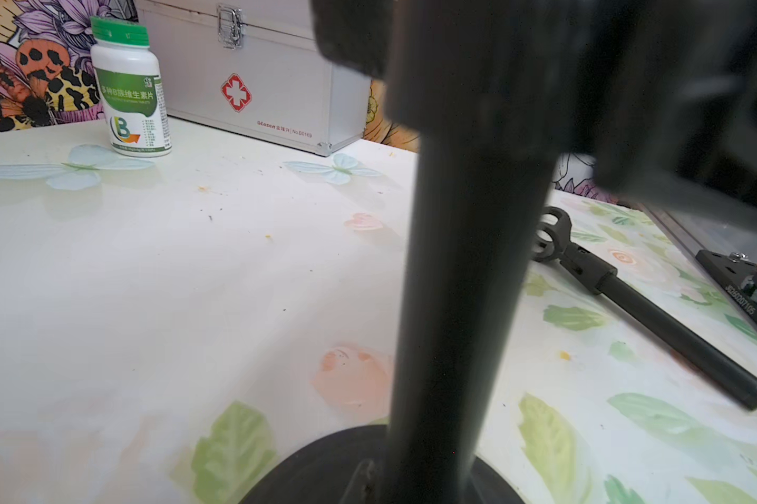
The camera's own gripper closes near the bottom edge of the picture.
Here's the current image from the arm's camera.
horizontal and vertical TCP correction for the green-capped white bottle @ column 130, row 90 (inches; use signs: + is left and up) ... +10.3, +3.5
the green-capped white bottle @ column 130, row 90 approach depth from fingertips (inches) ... 11.9
